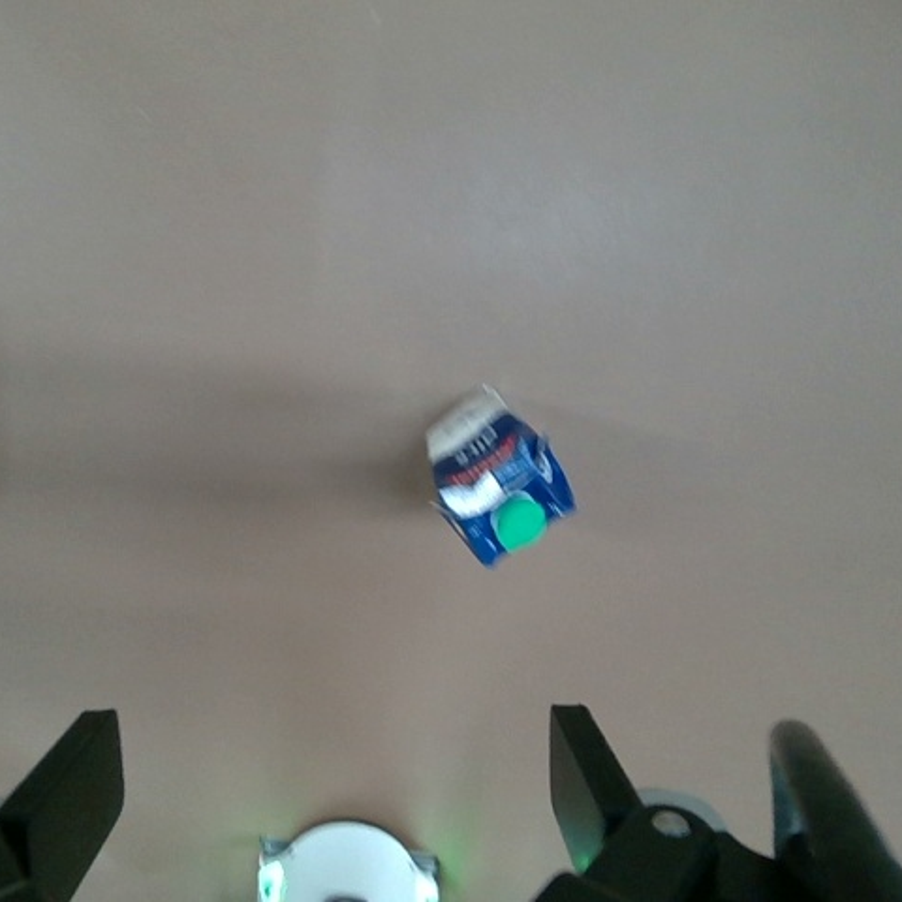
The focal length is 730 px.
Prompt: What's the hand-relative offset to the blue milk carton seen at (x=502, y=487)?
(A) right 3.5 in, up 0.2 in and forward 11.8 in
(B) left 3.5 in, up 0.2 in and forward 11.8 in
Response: (A)

